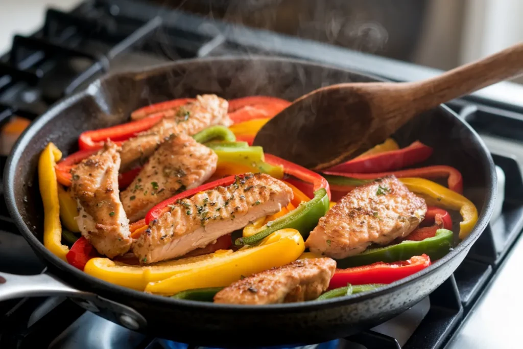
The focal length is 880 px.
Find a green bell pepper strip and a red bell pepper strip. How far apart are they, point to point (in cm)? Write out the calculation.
Green bell pepper strip: at (403, 251), depth ≈ 51.4 cm
Red bell pepper strip: at (413, 172), depth ≈ 60.7 cm
Gap in the image plane ≈ 5.1 cm
Depth gap = 60.7 - 51.4 = 9.3 cm
Total distance = √(gap in the image plane² + depth gap²) = √(5.1² + 9.3²) = 10.6 cm
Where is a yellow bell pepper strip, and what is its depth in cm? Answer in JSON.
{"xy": [235, 263], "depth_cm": 49.1}
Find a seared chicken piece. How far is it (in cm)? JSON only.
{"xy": [211, 217], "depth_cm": 52.1}
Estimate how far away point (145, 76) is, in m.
0.671
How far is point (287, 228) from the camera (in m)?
0.525
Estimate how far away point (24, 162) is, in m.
0.576
